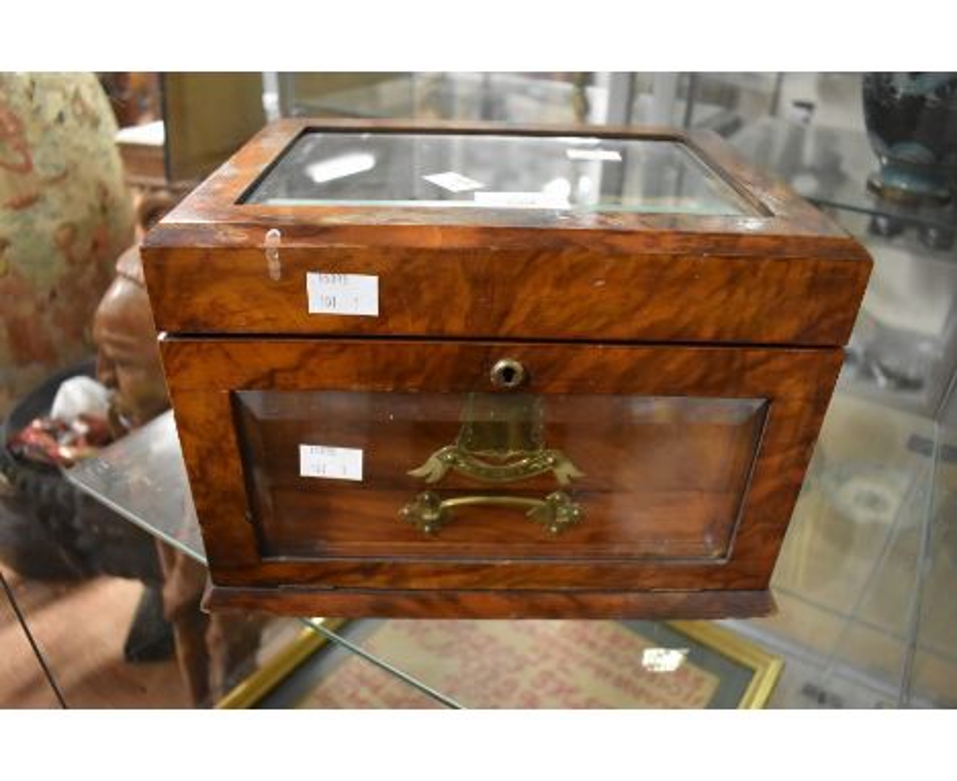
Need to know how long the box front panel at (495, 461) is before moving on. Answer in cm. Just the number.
25.9

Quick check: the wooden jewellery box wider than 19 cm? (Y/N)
Y.

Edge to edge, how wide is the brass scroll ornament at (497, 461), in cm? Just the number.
6.3

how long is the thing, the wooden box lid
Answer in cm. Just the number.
27.5

